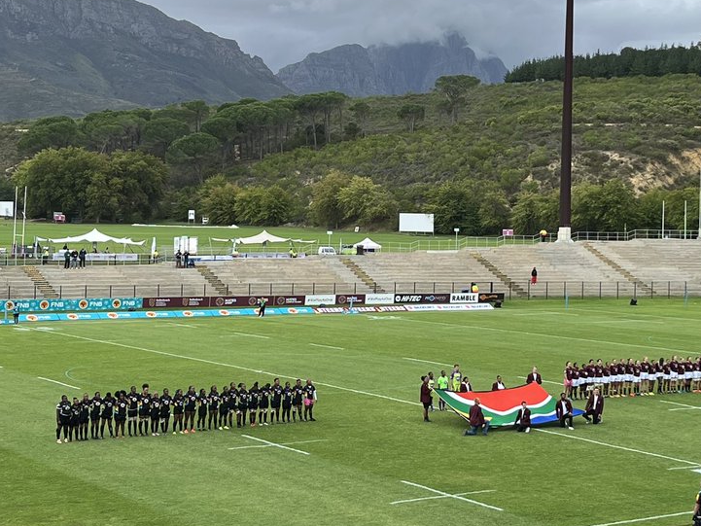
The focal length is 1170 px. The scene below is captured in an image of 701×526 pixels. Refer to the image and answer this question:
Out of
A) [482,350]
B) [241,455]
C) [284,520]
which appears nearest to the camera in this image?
[284,520]

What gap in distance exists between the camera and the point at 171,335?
6163cm

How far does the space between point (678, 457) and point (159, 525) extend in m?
14.3

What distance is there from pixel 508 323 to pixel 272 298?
16.9m

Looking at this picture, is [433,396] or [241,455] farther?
[433,396]

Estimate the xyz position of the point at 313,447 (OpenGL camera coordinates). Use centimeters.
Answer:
(-99, -506, -3234)

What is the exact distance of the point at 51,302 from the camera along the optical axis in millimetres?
73366

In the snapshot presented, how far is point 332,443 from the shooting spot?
32779mm

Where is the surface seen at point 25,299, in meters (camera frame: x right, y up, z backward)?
(-20.39, -2.30, -75.53)

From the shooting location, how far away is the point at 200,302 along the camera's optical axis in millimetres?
77401

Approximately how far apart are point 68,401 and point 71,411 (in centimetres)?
141

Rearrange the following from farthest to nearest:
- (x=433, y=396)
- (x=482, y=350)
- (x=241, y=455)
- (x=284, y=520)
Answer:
(x=482, y=350) → (x=433, y=396) → (x=241, y=455) → (x=284, y=520)

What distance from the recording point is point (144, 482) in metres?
28.3

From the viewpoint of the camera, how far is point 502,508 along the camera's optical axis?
83.7 ft

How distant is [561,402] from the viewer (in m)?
36.0

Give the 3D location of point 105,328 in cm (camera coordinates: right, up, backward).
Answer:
(-1342, -356, -6562)

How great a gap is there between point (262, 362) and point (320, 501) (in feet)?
78.8

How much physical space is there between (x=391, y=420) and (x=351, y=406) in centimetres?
271

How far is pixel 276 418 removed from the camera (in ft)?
120

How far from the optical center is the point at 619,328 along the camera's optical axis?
66.0 m

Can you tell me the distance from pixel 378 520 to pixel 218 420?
12491 mm

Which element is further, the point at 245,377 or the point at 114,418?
the point at 245,377

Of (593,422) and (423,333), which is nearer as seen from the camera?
(593,422)
